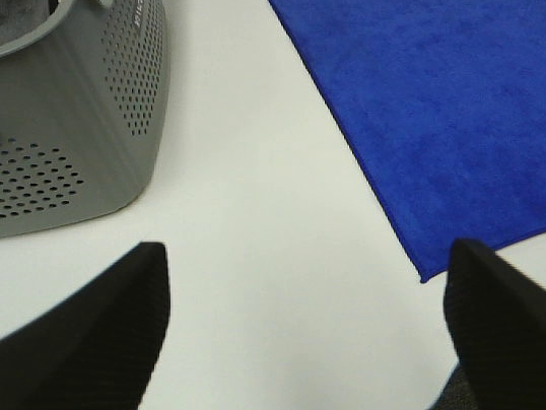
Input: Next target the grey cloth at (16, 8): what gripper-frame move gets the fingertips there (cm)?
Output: Left by 25.4 cm; up by 2.5 cm; forward by 36.9 cm.
